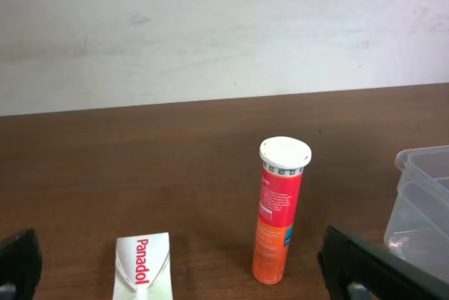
Q: From the camera's view, to reach the white box at column 141, row 251, which way must the white cap at column 286, row 153 travel horizontally?
(1) left
(2) right
A: (1)
Q: Which way in the image, up or down, should the robot move the white box at column 141, row 251 to put it at the white cap at column 286, row 153?
(1) up
(2) down
A: (1)
